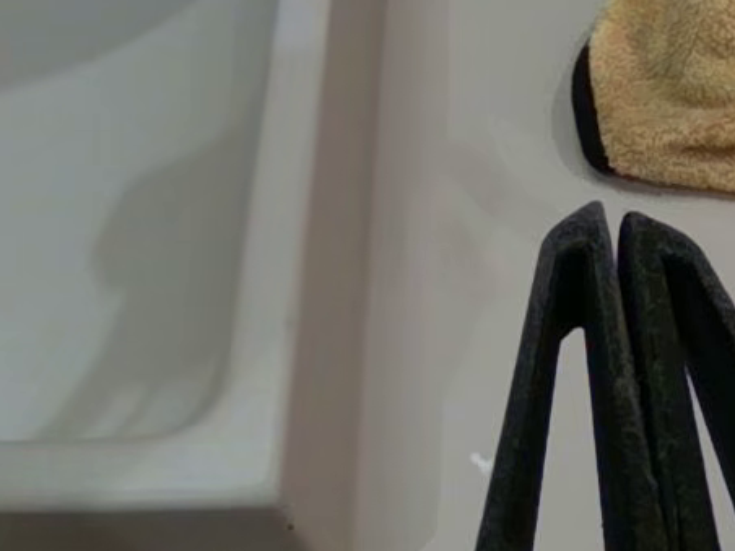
Along the camera's viewing axis, point x=51, y=412 is 32.6 centimeters out.
The photo places point x=672, y=176 at a depth of 29.6 centimeters.
For point x=345, y=436 versus point x=547, y=164, the deeper object is point x=547, y=164.
The estimated distance from point x=345, y=436 to point x=221, y=95 is 15.3 centimeters.
Of point x=238, y=478 and point x=456, y=229, the camera is closer to point x=238, y=478.
